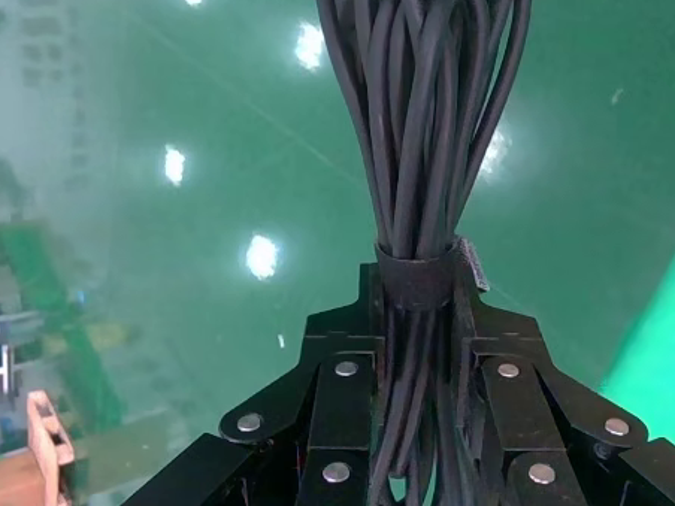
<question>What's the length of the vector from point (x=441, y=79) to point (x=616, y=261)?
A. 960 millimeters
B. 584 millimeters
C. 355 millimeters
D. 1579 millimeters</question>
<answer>C.</answer>
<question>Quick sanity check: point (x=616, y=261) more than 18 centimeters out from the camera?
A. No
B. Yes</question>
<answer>B.</answer>
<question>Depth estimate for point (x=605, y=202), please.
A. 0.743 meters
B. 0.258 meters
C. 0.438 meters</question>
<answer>C.</answer>
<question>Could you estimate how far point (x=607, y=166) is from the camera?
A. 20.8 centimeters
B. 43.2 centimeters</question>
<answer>B.</answer>
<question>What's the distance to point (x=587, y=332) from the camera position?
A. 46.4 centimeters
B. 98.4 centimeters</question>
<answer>A.</answer>
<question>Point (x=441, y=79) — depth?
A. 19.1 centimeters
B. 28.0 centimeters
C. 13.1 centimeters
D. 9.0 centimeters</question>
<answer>C.</answer>
